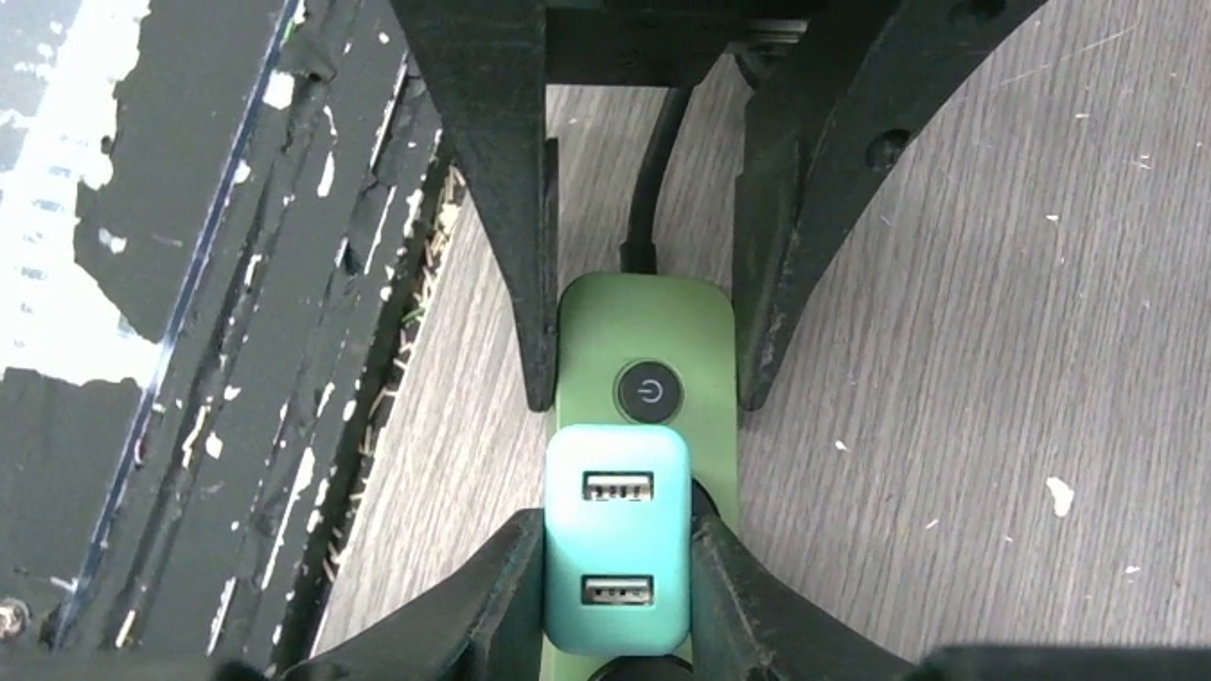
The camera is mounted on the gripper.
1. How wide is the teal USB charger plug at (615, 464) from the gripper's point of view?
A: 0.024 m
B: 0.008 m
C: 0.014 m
A
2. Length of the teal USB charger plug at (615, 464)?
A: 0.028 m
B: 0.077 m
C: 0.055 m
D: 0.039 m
D
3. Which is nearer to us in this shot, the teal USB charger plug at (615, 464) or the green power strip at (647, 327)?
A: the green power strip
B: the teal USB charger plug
B
